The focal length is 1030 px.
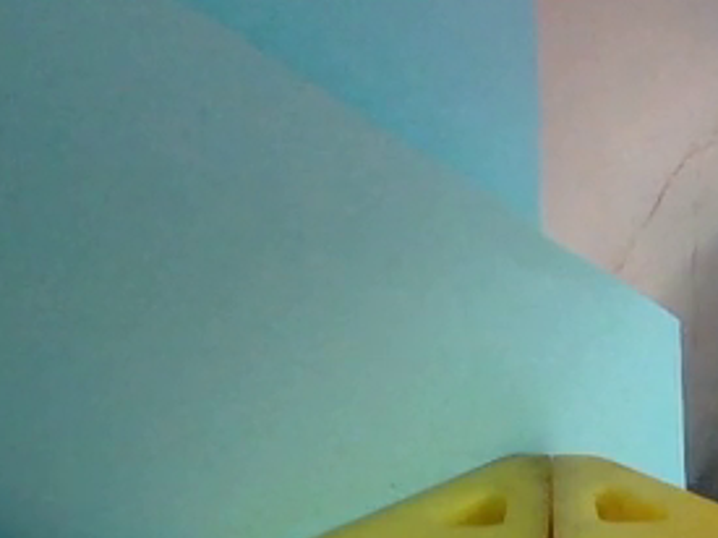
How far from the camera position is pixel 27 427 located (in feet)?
0.211

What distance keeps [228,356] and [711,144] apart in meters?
0.099

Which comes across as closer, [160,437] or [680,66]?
[160,437]

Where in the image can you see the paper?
(168, 155)

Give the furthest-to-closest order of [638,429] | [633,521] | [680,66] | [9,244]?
[680,66] → [638,429] → [633,521] → [9,244]

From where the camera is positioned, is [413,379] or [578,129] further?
[578,129]

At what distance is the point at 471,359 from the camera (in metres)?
0.088

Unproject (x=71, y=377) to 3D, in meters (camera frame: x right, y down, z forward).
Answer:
(-0.017, 0.006, 0.065)

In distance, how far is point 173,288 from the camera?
6.8cm

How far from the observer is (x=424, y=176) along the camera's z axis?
8.0 centimetres

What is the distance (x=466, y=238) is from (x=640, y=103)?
0.052m

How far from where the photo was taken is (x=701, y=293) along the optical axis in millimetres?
159

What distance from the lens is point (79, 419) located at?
66 millimetres

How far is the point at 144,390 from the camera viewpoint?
6.9 centimetres

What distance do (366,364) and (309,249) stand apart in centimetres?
1.1

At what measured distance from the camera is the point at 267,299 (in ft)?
0.239

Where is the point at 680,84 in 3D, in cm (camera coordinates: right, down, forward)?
(4.3, -2.5, 13.4)
